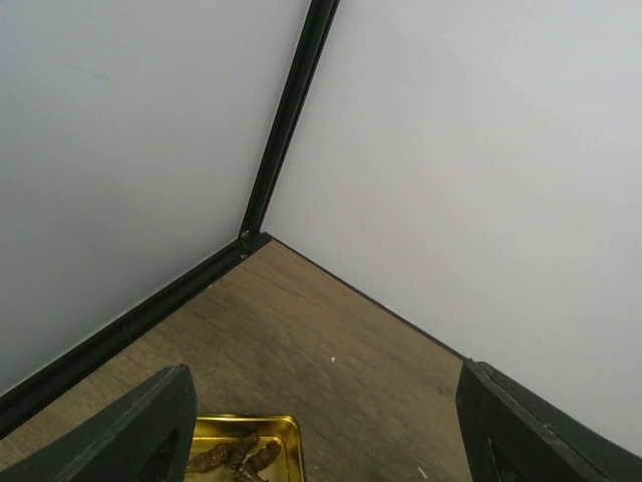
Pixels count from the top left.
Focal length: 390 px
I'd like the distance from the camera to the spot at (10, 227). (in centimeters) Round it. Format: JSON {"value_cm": 33}
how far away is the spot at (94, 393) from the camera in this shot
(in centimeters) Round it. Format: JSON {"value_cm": 42}
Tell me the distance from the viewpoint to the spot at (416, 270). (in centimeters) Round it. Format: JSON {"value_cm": 68}
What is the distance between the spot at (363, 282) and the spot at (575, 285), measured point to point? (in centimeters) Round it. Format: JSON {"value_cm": 34}
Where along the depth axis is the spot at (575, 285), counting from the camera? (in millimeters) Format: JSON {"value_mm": 580}
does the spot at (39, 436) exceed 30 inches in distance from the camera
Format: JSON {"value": false}
